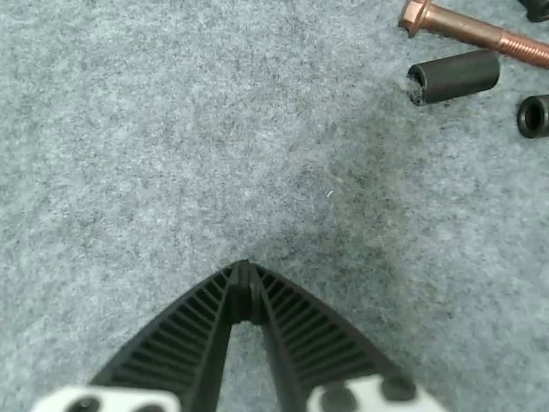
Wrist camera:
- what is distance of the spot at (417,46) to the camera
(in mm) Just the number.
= 188
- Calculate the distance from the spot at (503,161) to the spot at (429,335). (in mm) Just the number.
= 83
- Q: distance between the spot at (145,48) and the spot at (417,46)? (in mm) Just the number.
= 132
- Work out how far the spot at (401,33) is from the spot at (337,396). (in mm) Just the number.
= 175
